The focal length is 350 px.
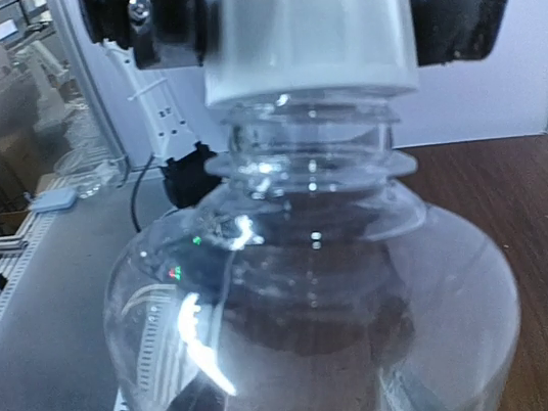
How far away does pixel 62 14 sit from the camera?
519mm

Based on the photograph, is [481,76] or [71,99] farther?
[71,99]

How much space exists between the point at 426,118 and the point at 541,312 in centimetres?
44.6

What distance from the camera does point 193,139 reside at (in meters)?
0.471

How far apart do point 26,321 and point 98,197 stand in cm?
32.4

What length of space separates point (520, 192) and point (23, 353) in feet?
2.879

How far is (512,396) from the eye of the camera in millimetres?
274

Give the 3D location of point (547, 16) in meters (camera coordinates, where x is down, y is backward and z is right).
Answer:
(-0.381, -0.469, 0.543)

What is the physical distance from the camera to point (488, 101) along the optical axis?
0.608 m

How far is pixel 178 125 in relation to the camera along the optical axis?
1.494ft

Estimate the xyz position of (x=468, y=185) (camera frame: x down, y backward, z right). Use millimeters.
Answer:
(-33, -525, 329)

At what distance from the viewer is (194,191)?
1.585 ft

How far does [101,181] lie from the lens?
74.2cm

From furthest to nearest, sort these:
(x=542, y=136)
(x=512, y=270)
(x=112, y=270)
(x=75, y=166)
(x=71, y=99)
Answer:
(x=71, y=99) > (x=75, y=166) > (x=542, y=136) > (x=112, y=270) > (x=512, y=270)

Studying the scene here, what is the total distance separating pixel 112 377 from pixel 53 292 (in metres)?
0.236

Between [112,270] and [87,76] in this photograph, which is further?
[87,76]

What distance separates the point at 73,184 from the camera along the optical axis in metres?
0.772
